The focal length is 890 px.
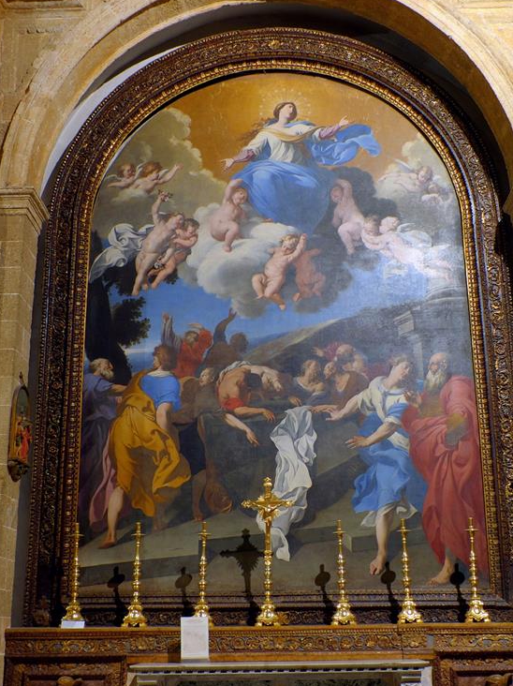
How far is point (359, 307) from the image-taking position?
739cm

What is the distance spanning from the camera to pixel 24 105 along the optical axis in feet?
24.6

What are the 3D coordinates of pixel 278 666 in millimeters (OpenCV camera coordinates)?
(142, 2104, 5710)

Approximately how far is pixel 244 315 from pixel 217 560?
6.61ft

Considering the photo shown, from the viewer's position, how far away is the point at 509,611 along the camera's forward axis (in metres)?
6.47

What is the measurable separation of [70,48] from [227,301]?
2520mm

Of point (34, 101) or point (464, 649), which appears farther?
point (34, 101)

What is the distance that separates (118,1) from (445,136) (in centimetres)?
305

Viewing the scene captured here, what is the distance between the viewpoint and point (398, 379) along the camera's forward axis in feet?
23.5

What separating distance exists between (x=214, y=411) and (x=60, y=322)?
1509mm

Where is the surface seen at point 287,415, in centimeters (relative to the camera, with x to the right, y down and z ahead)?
(25, 58, 713)

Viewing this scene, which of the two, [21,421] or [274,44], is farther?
[274,44]

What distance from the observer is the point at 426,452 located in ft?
22.8

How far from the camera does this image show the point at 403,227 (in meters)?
7.60

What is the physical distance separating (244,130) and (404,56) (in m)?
1.61

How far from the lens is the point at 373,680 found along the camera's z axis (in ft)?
19.7

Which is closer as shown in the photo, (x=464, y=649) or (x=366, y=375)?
(x=464, y=649)

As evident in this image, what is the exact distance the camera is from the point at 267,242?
7.65 meters

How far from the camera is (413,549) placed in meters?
6.71

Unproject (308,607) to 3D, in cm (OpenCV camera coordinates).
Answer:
(39, 198, 659)

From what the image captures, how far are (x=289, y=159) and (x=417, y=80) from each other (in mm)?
1371
